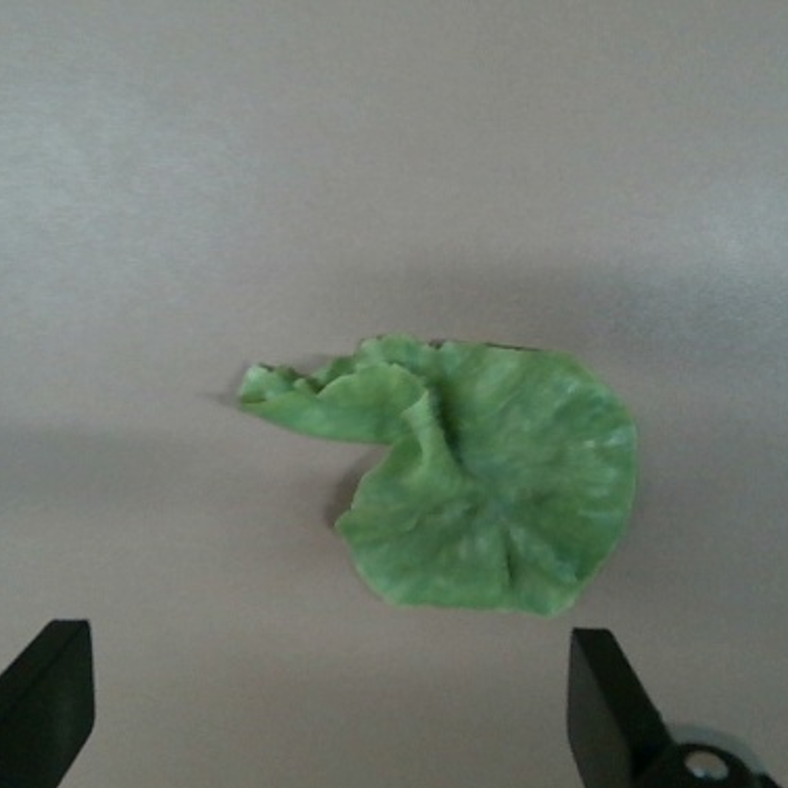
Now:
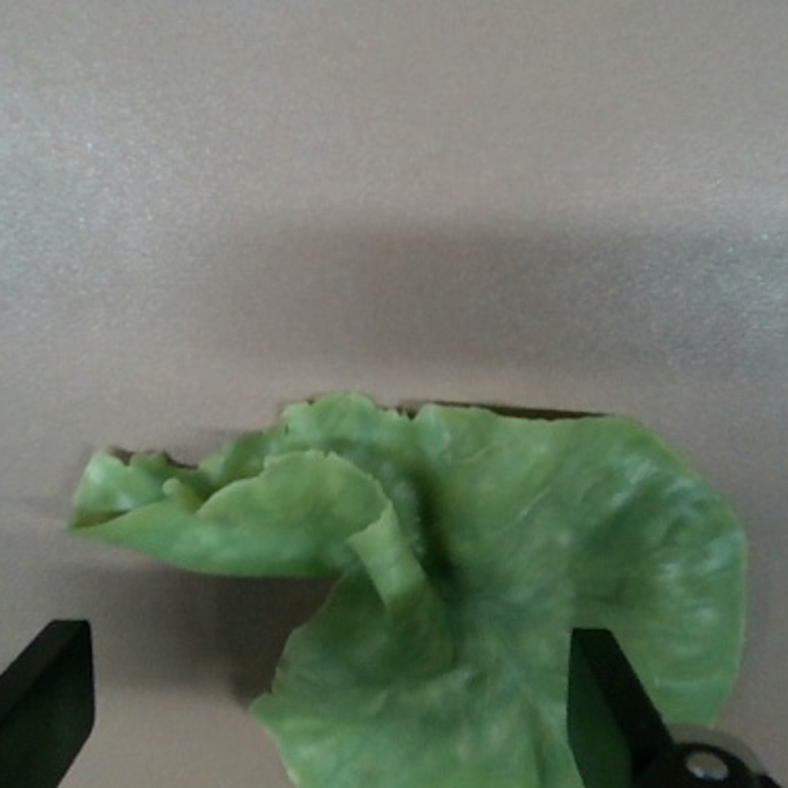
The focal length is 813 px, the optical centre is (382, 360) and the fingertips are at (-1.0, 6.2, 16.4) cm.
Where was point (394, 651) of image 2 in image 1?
[423, 488]
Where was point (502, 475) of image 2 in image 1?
[489, 380]
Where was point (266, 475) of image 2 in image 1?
[357, 374]
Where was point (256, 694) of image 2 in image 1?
[340, 514]
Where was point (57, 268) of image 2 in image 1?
[232, 256]
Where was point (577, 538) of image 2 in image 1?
[534, 425]
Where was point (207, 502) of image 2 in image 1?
[321, 391]
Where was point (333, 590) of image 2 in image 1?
[389, 450]
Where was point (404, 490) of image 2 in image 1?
[432, 392]
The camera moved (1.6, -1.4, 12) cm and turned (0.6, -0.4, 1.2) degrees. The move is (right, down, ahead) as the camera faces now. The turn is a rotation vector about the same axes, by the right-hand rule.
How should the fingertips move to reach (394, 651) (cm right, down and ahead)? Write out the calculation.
In image 1: (423, 488)
Lens distortion: small
Without the rotation = (423, 488) rotated by (-0.6, 0.4, -1.2) degrees = (432, 496)
Shift in y = 496 - 651 = -155 px
Pixels from centre = 496 - 360 = 136 px
Depth = (focal length * move down - pixels from centre * move ahead) / shift = (813 * (-1.4) - 136 * 12) / (-155) = (-1138.2 - 1632) / (-155) = -2770.2 / (-155) = 17.9 cm
Right of the camera = (x - centre x) * depth / focal length = (394 - 382) * 17.9 / 813 = 0.3 cm
Down from the camera = (y - centre y) * depth / focal length = (651 - 360) * 17.9 / 813 = 6.4 cm
From the fingertips = (right, down, depth) - fingertips = (0.3, 6.4, 17.9) - (-1.0, 6.2, 16.4) = (1.3, 0.2, 1.5) cm
If I closed now, would that point be between the fingertips? maybe
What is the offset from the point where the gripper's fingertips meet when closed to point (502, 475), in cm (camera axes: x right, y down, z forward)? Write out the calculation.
In image 1: (489, 380)
Lens distortion: small
Without the rotation = (489, 380) rotated by (-0.6, 0.4, -1.2) degrees = (495, 386)
Shift in y = 386 - 475 = -89 px
Pixels from centre = 386 - 360 = 26 px
Depth = (focal length * move down - pixels from centre * move ahead) / shift = (813 * (-1.4) - 26 * 12) / (-89) = (-1138.2 - 312) / (-89) = -1450.2 / (-89) = 16.3 cm
Right of the camera = (x - centre x) * depth / focal length = (502 - 382) * 16.3 / 813 = 2.4 cm
Down from the camera = (y - centre y) * depth / focal length = (475 - 360) * 16.3 / 813 = 2.3 cm
From the fingertips = (right, down, depth) - fingertips = (2.4, 2.3, 16.3) - (-1.0, 6.2, 16.4) = (3.4, -3.9, -0.1) cm
If I closed now, would that point be between the fingertips? no
